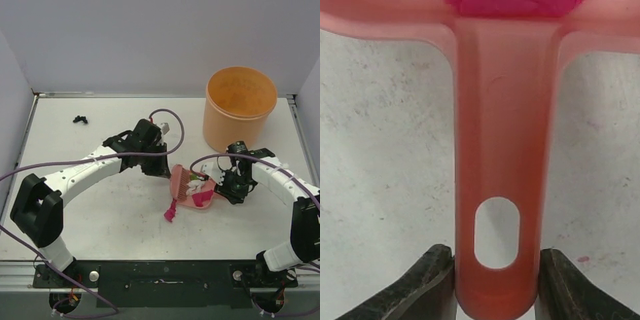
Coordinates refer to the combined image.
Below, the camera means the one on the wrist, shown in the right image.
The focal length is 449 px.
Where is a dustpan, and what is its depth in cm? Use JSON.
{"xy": [498, 140], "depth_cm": 12.1}
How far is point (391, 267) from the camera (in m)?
0.208
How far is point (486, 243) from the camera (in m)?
0.195
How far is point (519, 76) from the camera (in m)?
0.115
